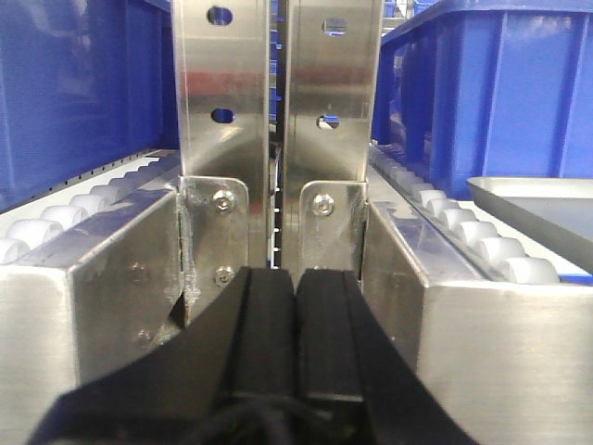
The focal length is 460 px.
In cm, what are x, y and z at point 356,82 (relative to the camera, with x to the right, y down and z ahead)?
(3.9, -6.6, 25.3)

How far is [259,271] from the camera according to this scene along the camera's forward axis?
113mm

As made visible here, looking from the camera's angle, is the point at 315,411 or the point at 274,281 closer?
the point at 315,411

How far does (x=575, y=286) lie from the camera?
149 millimetres

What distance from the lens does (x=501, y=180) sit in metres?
0.41

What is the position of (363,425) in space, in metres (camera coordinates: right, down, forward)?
(0.011, 0.031, 0.065)

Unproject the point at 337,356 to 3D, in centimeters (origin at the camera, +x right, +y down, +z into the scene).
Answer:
(0.9, 2.6, 7.9)

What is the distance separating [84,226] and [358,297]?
6.17 inches

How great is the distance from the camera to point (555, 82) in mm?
388

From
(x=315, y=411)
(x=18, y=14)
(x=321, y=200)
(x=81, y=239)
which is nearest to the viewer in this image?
(x=315, y=411)

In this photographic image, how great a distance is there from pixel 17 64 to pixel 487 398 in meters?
0.34

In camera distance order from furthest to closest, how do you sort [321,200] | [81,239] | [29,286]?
1. [321,200]
2. [81,239]
3. [29,286]

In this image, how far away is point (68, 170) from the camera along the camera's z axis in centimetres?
39.4

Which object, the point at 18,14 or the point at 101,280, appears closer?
the point at 101,280

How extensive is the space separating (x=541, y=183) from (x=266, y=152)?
273mm

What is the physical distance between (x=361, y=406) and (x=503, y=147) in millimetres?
392

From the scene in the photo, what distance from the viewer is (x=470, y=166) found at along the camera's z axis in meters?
0.41

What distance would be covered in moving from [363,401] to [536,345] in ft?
0.36

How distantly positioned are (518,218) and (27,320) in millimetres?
332

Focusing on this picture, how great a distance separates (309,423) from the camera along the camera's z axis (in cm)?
6.4

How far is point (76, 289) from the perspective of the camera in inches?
6.05

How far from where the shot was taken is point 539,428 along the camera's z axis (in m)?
0.16

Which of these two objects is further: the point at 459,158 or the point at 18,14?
the point at 459,158
